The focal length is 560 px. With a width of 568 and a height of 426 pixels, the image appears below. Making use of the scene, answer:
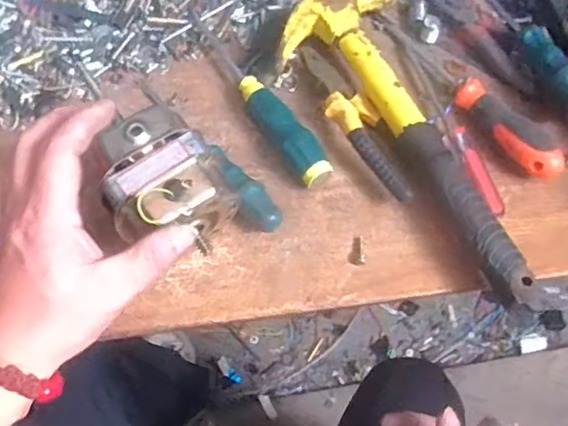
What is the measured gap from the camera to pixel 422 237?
445mm

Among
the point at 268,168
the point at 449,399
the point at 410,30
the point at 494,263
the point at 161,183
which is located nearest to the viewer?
the point at 161,183

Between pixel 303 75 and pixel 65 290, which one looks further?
pixel 303 75

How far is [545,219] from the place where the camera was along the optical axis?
1.485 feet

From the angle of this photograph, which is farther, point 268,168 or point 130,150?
point 268,168

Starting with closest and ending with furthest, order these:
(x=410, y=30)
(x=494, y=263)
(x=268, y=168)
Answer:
(x=494, y=263)
(x=268, y=168)
(x=410, y=30)

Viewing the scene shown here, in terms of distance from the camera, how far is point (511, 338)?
1143 millimetres

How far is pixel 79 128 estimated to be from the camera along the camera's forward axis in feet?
1.030

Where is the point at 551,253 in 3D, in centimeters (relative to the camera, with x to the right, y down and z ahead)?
(20.9, 3.2, 44.2)

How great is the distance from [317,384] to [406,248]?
0.718 meters

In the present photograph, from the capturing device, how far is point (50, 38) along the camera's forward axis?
19.69 inches

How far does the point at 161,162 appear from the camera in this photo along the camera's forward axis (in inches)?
14.46

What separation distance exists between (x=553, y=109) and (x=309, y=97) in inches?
8.18

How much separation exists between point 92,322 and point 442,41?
395mm

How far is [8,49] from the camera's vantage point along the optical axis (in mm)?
493

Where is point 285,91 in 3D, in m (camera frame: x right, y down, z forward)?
(0.001, -0.104, 0.491)

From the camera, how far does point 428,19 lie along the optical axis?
0.509 m

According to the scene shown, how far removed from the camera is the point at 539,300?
1.200 meters

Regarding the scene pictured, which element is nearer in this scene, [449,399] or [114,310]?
[114,310]

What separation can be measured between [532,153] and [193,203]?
269 mm

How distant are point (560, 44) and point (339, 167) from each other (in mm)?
246

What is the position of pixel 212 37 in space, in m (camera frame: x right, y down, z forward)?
(-0.064, -0.157, 0.511)

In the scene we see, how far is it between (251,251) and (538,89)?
28.9cm
